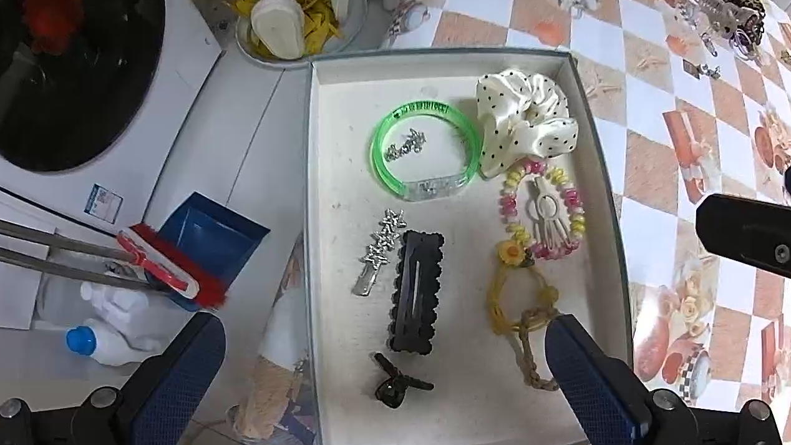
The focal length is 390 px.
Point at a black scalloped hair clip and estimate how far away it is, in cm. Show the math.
Position in the image: (418, 270)
Opposite edges: (409, 351), (422, 233)
Span in pixels = sqrt((422 - 409)^2 + (351 - 233)^2) = 119 px
Physical span ≈ 7.9 cm
Depth = focal length * physical span / span in pixels = 390 * 7.9 / 119 = 25.9 cm
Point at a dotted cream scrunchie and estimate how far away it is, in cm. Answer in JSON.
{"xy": [523, 112], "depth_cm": 25.3}
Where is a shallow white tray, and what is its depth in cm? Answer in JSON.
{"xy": [481, 417], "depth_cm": 22.9}
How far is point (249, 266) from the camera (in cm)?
83.8
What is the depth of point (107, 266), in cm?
57.3
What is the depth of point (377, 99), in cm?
29.6
